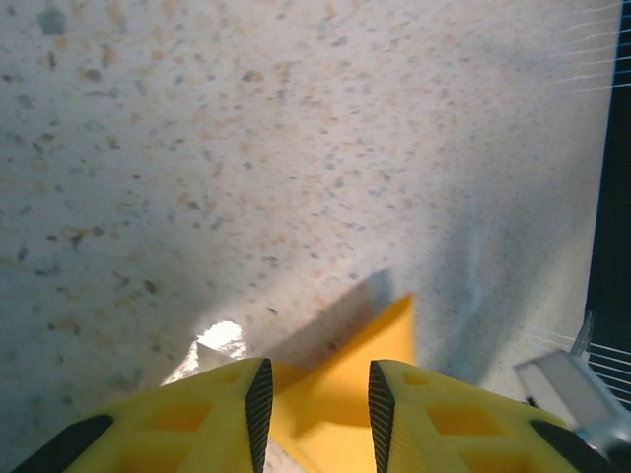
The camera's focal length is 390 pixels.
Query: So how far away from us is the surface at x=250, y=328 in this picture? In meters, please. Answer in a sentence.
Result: The surface at x=250, y=328 appears at a camera distance of 0.111 m.
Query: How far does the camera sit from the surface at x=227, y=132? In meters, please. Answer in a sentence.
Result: Relative to the camera, the surface at x=227, y=132 sits at a depth of 0.097 m.
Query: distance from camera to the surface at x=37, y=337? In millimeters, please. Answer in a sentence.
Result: The estimated depth of the surface at x=37, y=337 from the camera is 73 mm.
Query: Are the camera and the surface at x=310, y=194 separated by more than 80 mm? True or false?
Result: true
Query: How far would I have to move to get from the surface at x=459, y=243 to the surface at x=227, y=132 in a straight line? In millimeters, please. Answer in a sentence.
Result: Measured point to point, the surface at x=459, y=243 and the surface at x=227, y=132 are 156 mm apart.
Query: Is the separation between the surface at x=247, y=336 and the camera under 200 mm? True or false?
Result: true
